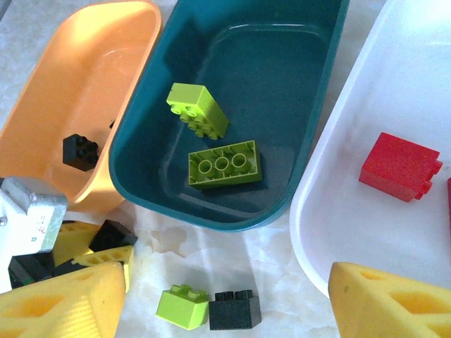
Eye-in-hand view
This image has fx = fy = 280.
> Suppose the planner mirrors the frame horizontally. Which side, right or left, holds the translucent white tray at x=397, y=91?
left
> Which is nearer to bumping into the top border of the picture: the lime green lego at x=192, y=101 or the larger lime lego at x=230, y=165?
the lime green lego
